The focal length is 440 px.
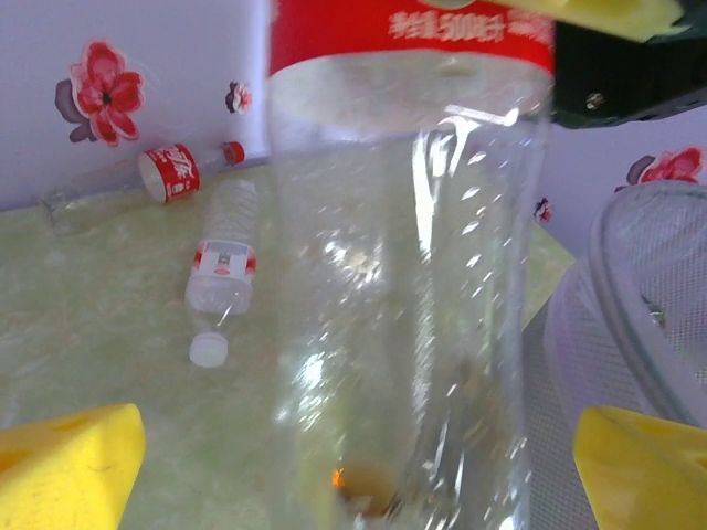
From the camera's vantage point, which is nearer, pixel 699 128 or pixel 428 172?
pixel 428 172

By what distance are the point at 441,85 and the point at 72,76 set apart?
495mm

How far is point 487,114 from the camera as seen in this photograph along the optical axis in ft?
0.278

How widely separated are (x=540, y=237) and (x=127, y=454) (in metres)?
0.696

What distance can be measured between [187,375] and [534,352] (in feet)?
1.006

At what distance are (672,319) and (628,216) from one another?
11.7 centimetres

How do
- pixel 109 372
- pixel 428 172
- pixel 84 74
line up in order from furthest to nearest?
pixel 84 74 > pixel 109 372 > pixel 428 172

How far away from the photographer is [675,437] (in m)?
0.073

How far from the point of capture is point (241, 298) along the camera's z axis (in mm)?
421

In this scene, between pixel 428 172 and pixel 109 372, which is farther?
pixel 109 372

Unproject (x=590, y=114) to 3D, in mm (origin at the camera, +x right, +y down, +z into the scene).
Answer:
(67, -42, 122)

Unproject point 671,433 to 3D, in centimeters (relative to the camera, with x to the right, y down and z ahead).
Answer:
(5.5, 2.9, 7.5)

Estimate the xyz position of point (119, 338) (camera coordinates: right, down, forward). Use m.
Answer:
(-0.222, 0.070, 0.410)

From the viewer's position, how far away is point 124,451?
0.273 feet

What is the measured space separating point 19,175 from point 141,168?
0.124m

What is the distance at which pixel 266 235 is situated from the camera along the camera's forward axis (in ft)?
1.786

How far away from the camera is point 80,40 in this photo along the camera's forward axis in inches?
16.60

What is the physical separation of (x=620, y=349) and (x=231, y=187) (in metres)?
0.435

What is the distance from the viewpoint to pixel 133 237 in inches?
19.38

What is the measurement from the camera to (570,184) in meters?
0.717

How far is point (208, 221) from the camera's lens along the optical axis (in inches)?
18.59

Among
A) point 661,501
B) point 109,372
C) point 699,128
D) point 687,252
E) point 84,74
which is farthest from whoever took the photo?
point 699,128
